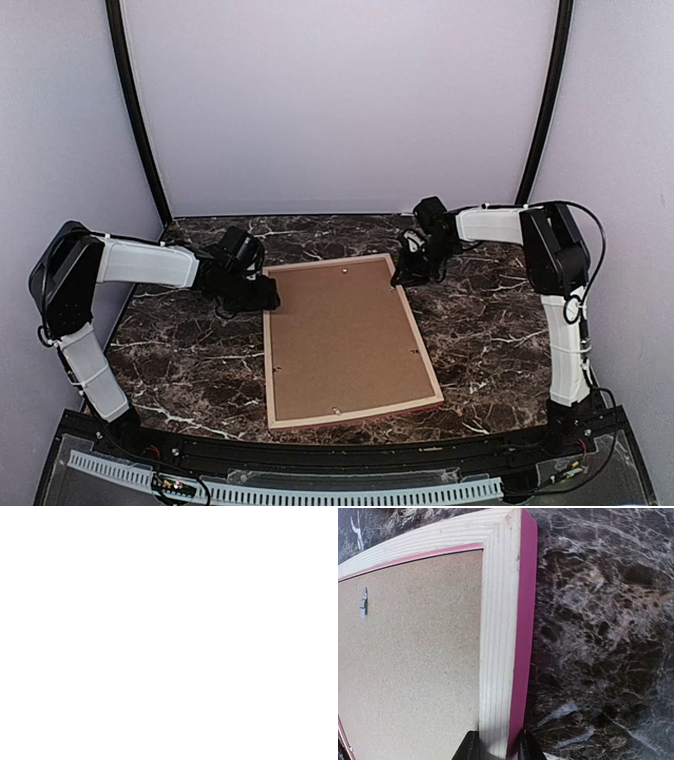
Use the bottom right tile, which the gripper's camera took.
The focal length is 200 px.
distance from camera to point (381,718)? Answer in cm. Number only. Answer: 14.7
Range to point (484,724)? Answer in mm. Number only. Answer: 79
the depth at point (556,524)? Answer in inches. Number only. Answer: 2.9
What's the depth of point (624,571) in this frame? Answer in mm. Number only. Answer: 66
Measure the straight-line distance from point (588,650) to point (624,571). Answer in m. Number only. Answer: 0.035
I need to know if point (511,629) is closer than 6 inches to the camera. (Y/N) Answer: Y.
